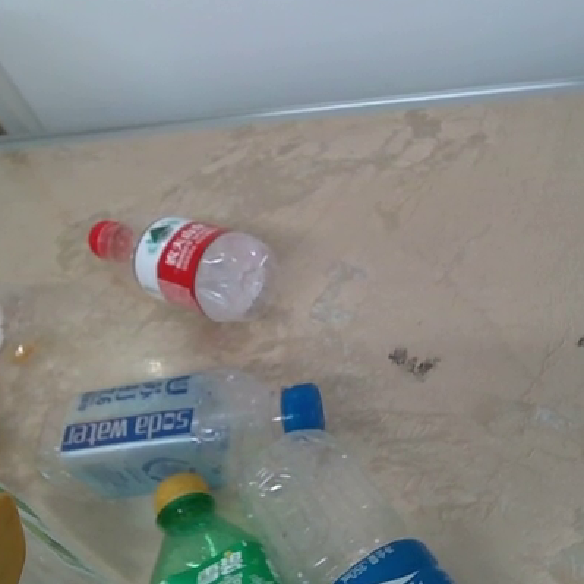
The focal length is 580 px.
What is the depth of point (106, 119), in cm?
73.7
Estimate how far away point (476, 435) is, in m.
0.32
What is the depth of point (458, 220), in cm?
42.4
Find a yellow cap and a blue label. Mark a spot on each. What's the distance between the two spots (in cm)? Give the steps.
Yellow cap: at (180, 485), depth: about 30.8 cm
Blue label: at (160, 423), depth: about 31.0 cm
Difference across the image: about 3.5 cm
Depth difference = 31.0 - 30.8 = 0.2 cm
Straight-line distance = sqrt(difference across the image^2 + depth difference^2) = sqrt(3.5^2 + 0.2^2) = 3.5 cm
